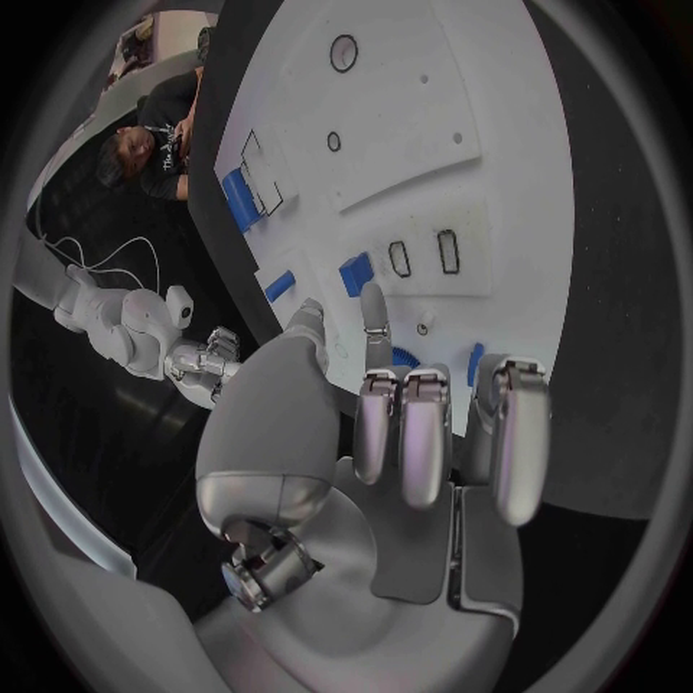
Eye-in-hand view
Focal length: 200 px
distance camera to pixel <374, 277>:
17 cm
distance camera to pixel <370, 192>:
12 cm
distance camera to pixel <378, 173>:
11 cm
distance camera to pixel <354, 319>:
23 cm
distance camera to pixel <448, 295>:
14 cm
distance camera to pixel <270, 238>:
25 cm
